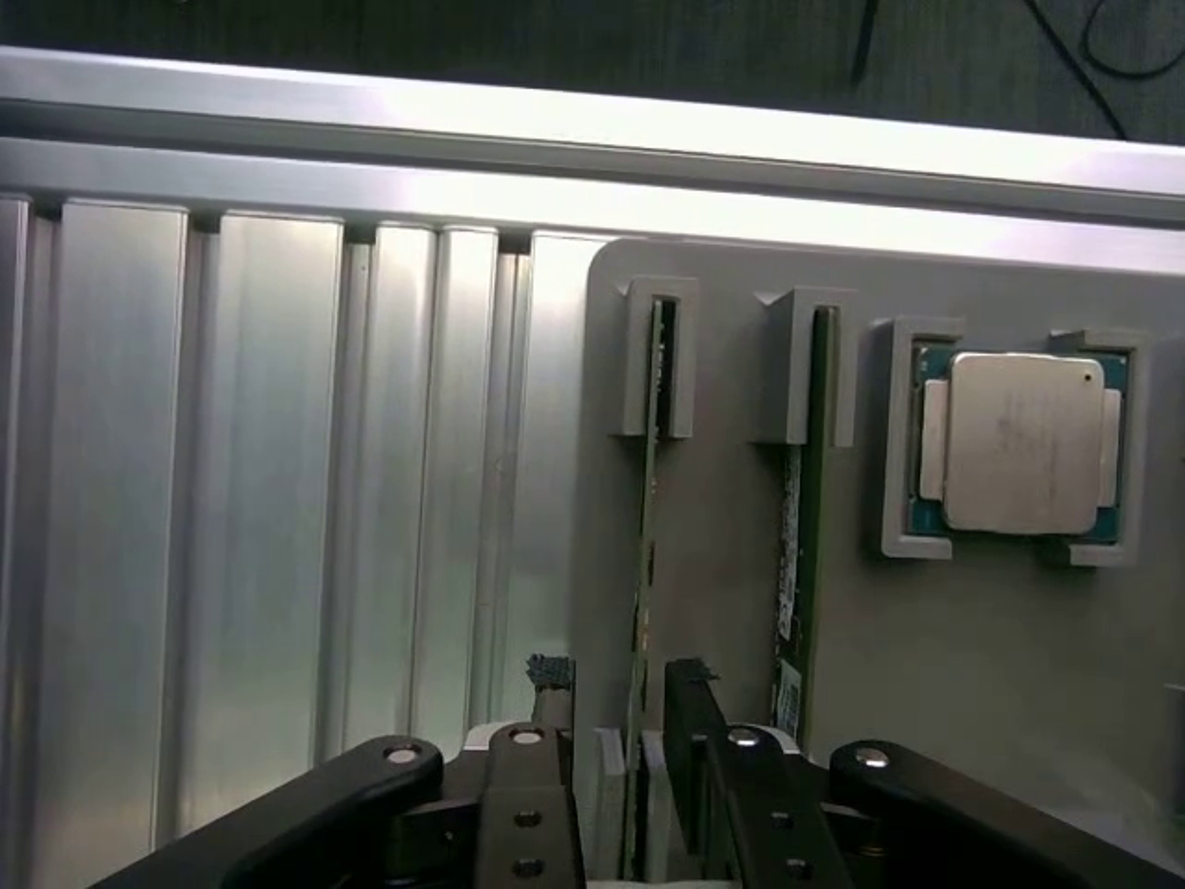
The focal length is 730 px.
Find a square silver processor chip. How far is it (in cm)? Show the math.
Position in the image: (1022, 473)
Endpoints: (1020, 534), (1027, 355)
Size in the image = sqrt((1027 - 1020)^2 + (534 - 355)^2) = 179 px
Physical size: about 4.3 cm
Depth = focal length * physical size / size in the image = 730 * 4.3 / 179 = 17.5 cm
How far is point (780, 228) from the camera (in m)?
0.19
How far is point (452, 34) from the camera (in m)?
1.03
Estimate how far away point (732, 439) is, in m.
0.18
